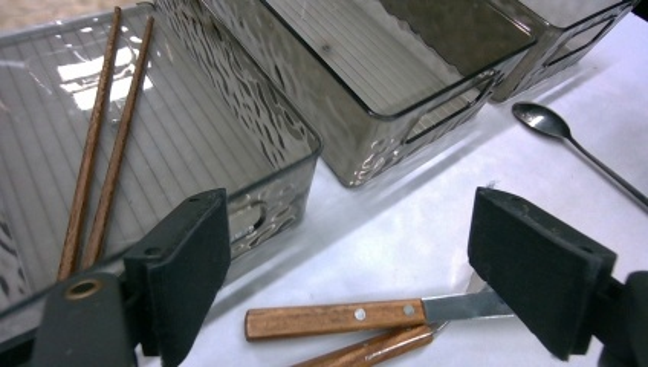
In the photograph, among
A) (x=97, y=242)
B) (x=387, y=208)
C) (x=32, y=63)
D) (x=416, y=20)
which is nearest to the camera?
(x=97, y=242)

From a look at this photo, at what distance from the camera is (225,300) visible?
18.7cm

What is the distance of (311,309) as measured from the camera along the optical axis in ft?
0.588

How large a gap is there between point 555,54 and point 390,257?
225mm

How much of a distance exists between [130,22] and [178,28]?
5.3 centimetres

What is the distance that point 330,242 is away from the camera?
213 millimetres

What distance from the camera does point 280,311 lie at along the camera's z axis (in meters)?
0.178

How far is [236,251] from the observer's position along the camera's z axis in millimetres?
186

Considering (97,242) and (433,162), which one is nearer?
(97,242)

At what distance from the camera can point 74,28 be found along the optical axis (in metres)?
0.276

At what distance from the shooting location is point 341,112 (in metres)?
0.190

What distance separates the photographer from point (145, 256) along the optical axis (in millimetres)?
62

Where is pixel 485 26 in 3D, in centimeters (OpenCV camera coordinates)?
(12.9, -12.6, 26.4)

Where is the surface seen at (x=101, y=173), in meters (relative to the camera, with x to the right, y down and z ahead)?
(-0.143, -0.007, 0.212)

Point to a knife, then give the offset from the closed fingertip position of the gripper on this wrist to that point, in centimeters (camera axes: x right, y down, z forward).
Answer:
(382, 317), offset (2.2, 6.5, 6.6)

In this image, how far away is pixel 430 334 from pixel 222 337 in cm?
11.3

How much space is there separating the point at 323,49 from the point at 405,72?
3.10 inches

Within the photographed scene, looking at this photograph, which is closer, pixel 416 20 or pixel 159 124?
pixel 159 124
